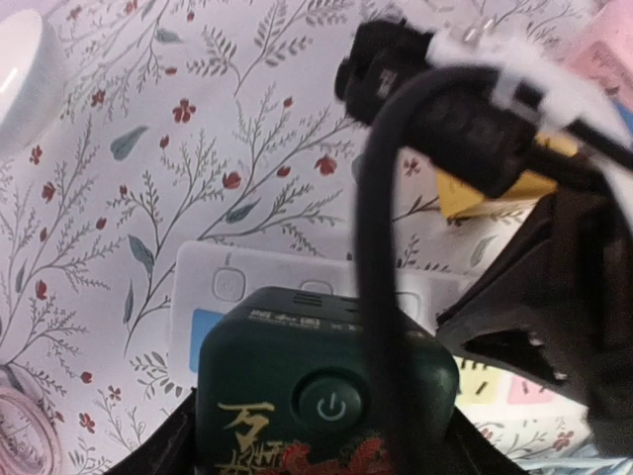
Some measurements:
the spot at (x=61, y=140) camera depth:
0.203 m
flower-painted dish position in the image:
flower-painted dish not visible
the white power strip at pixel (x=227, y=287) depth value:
0.156 m
